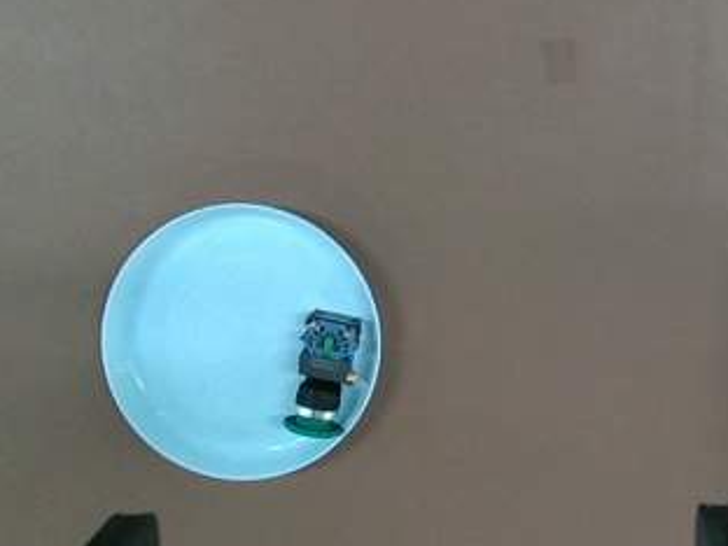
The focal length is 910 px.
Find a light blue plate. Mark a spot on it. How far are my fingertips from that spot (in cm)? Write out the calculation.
Where the fingertips would meet: at (433, 524), depth ≈ 16.4 cm
Light blue plate: at (211, 302), depth ≈ 60.6 cm
Ahead = object depth − fingertip depth = 60.6 − 16.4 = 44.2 cm
Right of the fingertips ≈ -17.7 cm
Down from the fingertips ≈ 1.8 cm
Straight-line distance = √(ahead² + right² + down²) = √(44.2² + (-17.7)² + 1.8²) = 47.6 cm
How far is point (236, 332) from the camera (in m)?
0.61
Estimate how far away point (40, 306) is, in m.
0.61
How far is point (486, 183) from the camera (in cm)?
60.6
